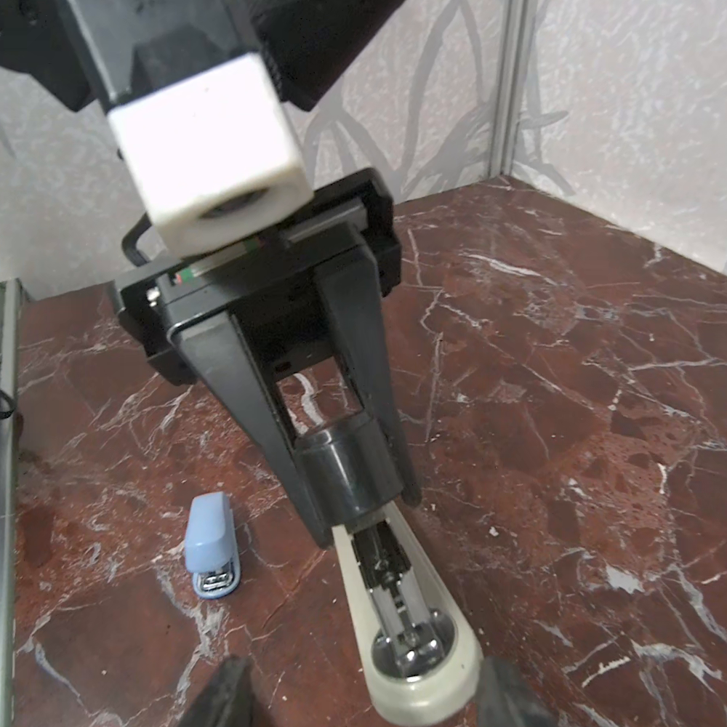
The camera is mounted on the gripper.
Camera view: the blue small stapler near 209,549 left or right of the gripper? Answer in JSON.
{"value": "left"}

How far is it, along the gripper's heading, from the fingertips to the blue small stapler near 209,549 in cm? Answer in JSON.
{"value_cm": 15.4}

